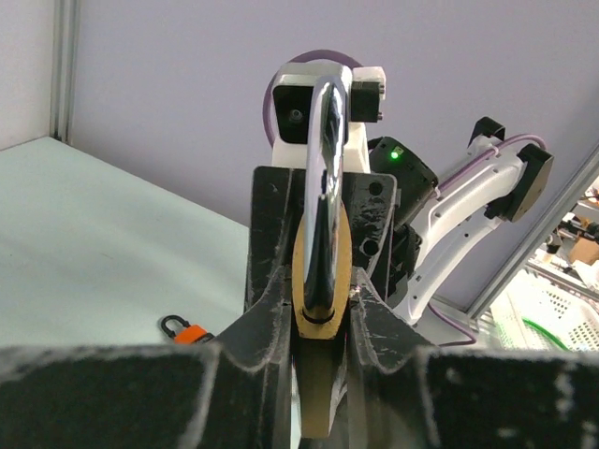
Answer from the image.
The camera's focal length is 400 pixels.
what depth is the surface at (191,340) at
A rough figure will do.
The depth is 576 mm.
If you measured from the camera, would the surface at (437,93) or the padlock at (321,271) be closer?
The padlock at (321,271) is nearer the lens.
closest to cam between the shackle at (324,159) and the surface at (86,124)?
The shackle at (324,159) is closer to the camera.
distance camera the surface at (502,38)
A rough figure will do.
Maybe 649 mm.
Is the surface at (144,141) more than 400 mm from where the picture was taken?
yes
So how far away from us is the surface at (51,137) in this picture? A rough figure will do.
Somewhere near 933 mm.
the depth at the surface at (577,342)? A rough figure will do.
About 888 mm.
